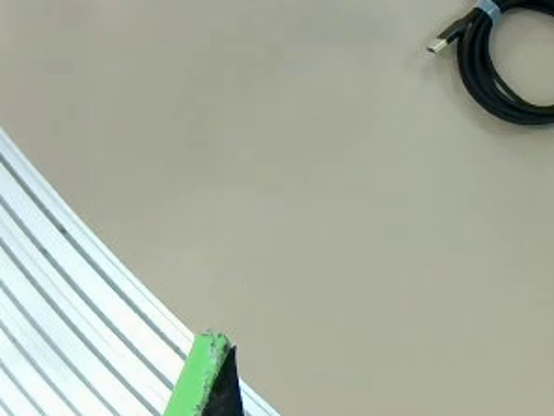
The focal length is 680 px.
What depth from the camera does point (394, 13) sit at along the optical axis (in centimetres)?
51.0

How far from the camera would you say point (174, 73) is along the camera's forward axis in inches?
20.74

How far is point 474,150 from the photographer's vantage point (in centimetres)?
48.0

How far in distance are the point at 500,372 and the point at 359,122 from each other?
0.210 metres

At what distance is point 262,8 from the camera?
20.76 inches

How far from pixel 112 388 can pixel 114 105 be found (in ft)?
0.916

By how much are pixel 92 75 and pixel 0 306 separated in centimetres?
28.5

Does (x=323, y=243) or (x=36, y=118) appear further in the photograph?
(x=36, y=118)

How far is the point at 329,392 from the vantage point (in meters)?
0.463

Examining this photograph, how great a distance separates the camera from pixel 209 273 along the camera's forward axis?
49.1 centimetres

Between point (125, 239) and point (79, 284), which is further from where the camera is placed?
point (79, 284)

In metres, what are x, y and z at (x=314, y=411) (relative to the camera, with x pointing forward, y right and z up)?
(0.462, 0.023, -0.143)

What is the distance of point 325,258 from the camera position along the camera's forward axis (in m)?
0.481

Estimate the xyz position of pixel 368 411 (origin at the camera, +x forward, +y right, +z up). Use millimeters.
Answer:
(456, 61, -143)

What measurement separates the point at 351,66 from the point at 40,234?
375 millimetres

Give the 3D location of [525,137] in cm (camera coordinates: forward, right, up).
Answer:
(47.6, 18.3, 5.3)

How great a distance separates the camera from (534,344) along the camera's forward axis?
17.60 inches

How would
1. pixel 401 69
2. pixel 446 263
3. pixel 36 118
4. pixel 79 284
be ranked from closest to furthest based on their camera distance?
pixel 446 263 → pixel 401 69 → pixel 36 118 → pixel 79 284

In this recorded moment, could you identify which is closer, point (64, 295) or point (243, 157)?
point (243, 157)

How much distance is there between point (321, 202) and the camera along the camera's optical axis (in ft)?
1.605

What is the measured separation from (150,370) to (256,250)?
220 mm

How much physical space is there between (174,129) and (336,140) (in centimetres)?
12.6

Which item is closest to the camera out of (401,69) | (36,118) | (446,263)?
(446,263)
